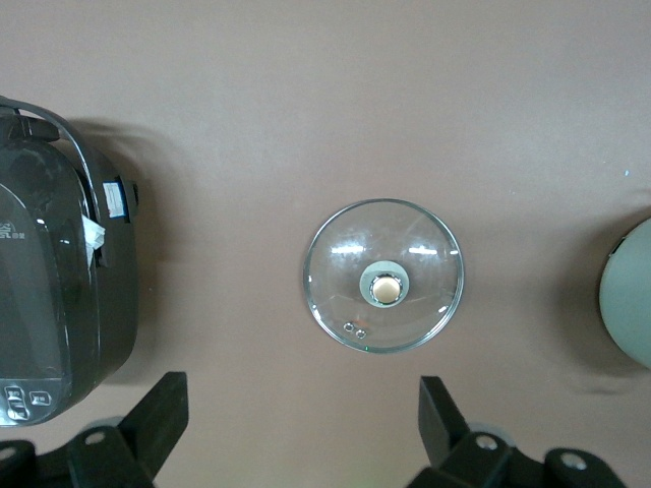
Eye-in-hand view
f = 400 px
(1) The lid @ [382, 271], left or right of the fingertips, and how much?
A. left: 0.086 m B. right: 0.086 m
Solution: B.
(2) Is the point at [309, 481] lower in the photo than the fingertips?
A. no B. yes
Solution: B.
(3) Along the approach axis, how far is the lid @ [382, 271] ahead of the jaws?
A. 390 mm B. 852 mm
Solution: A.
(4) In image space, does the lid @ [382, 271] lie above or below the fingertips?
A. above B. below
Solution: A.
